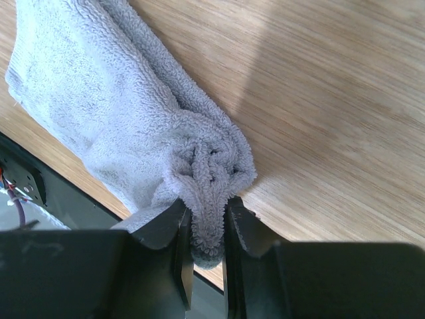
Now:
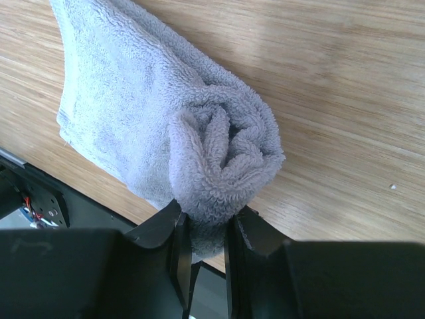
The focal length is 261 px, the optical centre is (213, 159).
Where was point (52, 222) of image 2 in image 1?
[27, 196]
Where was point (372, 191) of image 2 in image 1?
hidden
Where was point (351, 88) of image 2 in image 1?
[380, 170]
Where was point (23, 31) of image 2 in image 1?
out of view
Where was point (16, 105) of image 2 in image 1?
out of view
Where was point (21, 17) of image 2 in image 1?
out of view
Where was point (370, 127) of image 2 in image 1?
[387, 207]
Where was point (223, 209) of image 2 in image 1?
moved
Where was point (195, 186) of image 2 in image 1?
moved
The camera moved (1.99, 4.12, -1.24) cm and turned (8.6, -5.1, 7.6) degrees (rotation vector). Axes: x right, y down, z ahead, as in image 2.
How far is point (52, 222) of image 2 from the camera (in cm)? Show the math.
In image 1: (27, 196)
Lens distortion: small
With the camera's turn undone = (27, 196) rotated by (-8.6, 5.1, -7.6) degrees = (62, 256)
Disparity in y = 256 − 222 = 34 px
Pixels from centre = 256 − 159 = 97 px
Depth = (focal length × move down − pixels from centre × move ahead) ÷ disparity = (261 × 4.12 − 97 × (-1.24)) ÷ 34 = (1075.32 − (-120.28)) ÷ 34 = 1195.6 ÷ 34 = 35.2 cm
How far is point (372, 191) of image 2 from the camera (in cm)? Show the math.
In image 1: hidden, so can't triangulate
Estimated depth ≈ 13.1 cm
